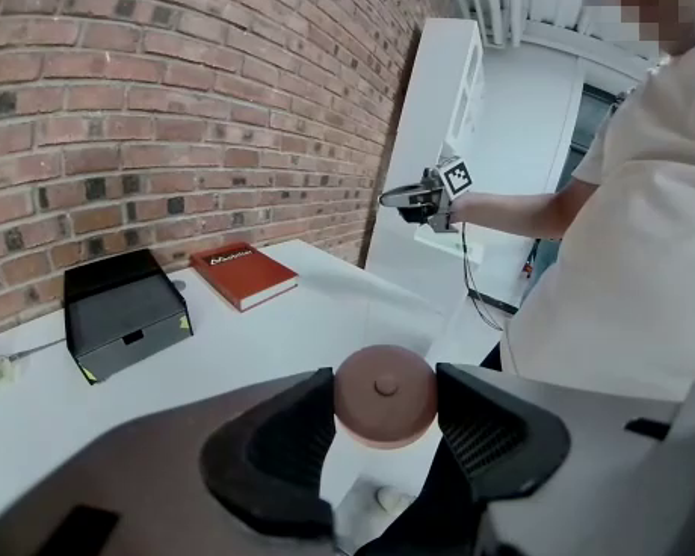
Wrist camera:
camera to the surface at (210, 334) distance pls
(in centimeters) 40.8 cm
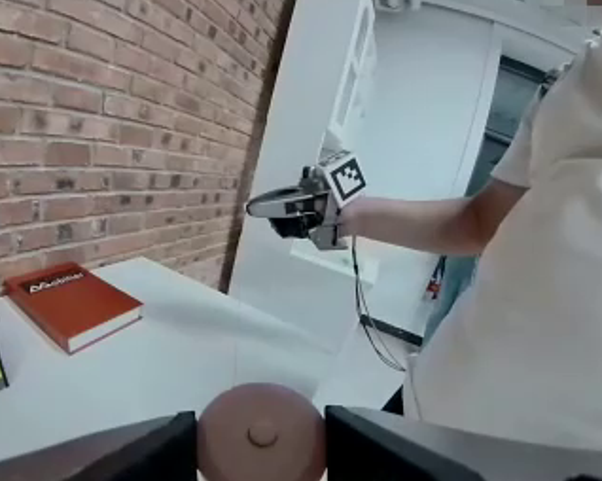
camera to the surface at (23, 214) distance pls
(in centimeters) 40.7 cm
